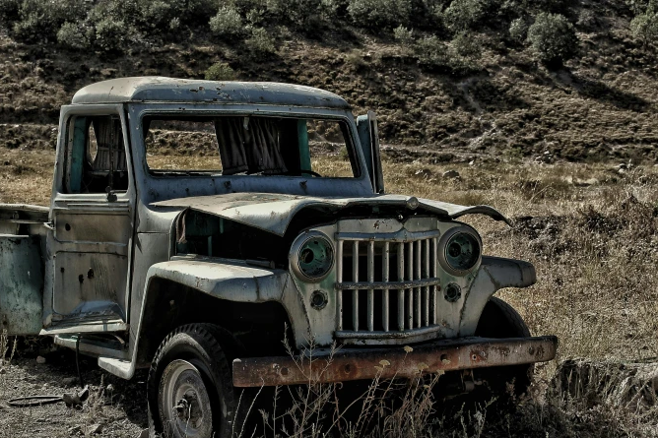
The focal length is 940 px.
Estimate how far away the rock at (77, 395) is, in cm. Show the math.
Edge pixels: (62, 400), (89, 391)
Actual span ≈ 18.0 cm
Span in the image = sqrt((89 - 62)^2 + (400 - 391)^2) = 28 px
Distance = focal length * actual span / span in the image = 940 * 18.0 / 28 = 604.3 cm
